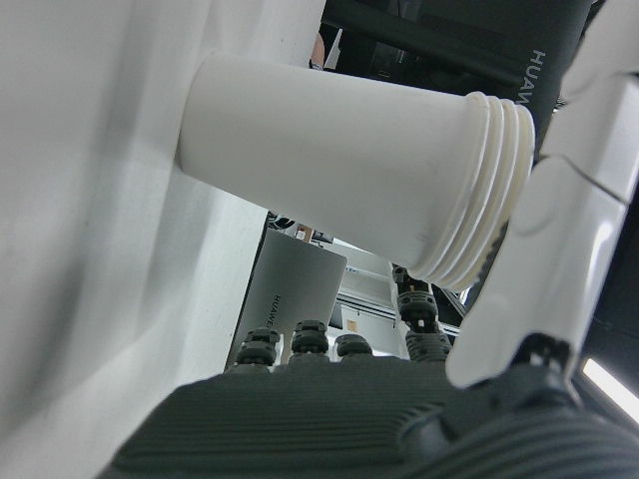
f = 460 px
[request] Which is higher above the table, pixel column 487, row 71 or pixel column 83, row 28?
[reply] Pixel column 487, row 71 is higher.
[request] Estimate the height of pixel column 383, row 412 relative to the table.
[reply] It's 3.2 inches up.
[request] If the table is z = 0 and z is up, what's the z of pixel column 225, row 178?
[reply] Its height is 0.8 inches.
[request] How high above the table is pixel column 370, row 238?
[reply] It's 3.2 inches up.
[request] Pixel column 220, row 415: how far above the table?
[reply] Its height is 2.1 inches.
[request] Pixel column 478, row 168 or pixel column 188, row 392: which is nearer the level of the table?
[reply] It's pixel column 188, row 392.
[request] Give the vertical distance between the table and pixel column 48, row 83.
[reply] Its height is 0.0 inches.
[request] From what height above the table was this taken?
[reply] It's 2.4 inches up.
